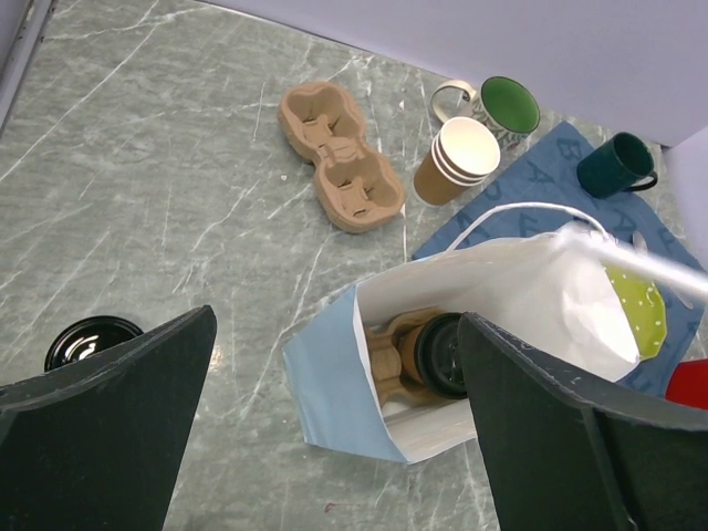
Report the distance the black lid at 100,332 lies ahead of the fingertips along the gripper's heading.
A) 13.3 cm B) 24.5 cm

A

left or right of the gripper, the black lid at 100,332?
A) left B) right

A

